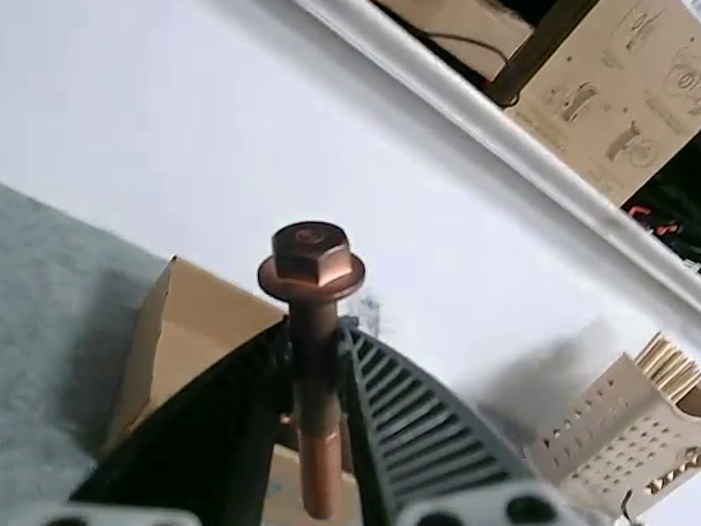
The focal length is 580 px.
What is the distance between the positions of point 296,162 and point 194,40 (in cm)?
12.1

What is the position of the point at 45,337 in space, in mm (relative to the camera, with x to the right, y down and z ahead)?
(-179, 44, 336)

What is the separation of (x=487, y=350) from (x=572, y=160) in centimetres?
22.3

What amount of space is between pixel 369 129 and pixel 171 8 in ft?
0.568

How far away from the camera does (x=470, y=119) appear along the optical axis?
0.472m

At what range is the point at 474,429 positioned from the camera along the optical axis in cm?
9.1

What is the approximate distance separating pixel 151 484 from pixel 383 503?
0.033 metres

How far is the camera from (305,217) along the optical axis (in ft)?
1.644

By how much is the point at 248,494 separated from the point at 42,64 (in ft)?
1.313

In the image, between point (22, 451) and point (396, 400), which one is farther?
point (22, 451)

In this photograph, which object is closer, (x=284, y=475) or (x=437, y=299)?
(x=284, y=475)

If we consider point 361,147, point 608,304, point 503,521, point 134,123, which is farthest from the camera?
point 608,304

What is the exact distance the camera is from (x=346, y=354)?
0.113m

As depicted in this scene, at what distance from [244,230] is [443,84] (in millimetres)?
202

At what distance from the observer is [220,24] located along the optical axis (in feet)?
1.326

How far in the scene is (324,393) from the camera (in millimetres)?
119

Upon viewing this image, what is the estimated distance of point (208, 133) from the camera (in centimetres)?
44.2

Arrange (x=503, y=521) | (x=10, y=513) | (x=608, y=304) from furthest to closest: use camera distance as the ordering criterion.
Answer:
(x=608, y=304)
(x=10, y=513)
(x=503, y=521)

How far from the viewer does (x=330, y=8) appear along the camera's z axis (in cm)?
38.9

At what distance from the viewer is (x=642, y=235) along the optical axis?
1.809ft

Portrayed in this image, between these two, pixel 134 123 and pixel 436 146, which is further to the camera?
pixel 436 146

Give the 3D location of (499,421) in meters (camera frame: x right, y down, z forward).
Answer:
(0.172, 0.183, 0.673)

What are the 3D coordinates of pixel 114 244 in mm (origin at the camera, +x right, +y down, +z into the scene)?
(-190, -15, 459)
